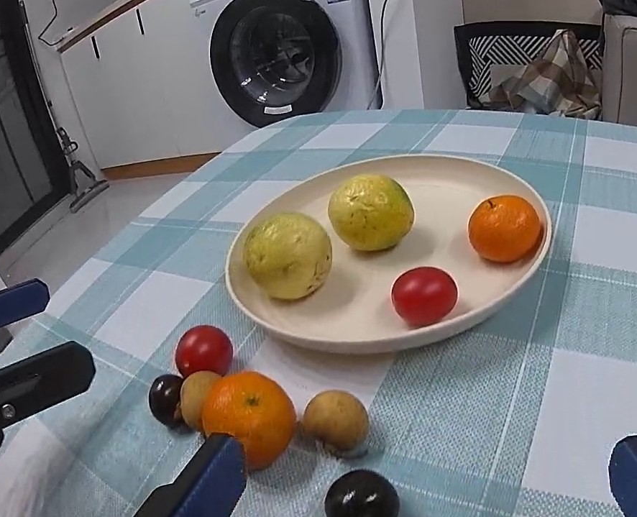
Work out how far pixel x=181, y=115 is from the camera's viewpoint. Measure in mm. Use a full sentence.
Answer:
From where the picture was taken, pixel x=181, y=115 is about 1694 millimeters away.
Using depth, how far is the tomato near x=424, y=295 from pixel x=124, y=321? Measure in mm. Use a full sentence.
Answer:
Going straight from the tomato near x=424, y=295 to pixel x=124, y=321 covers 221 millimeters.
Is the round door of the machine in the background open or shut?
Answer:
Shut
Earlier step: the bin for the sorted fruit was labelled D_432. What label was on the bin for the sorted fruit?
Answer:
The bin for the sorted fruit was labelled D_432.
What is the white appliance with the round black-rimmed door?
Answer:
A washing machine
From the camera, how far is the orange near x=248, y=417? Measure in mm. Use a full sentence.
Answer:
By my estimate, the orange near x=248, y=417 is 163 millimeters from the camera.
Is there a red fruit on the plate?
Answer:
Yes, there is a red fruit on the plate.
Quick sanity check: the dark plum near x=165, y=399 more than 310 millimeters out from the camera? True or false?
Answer:
false
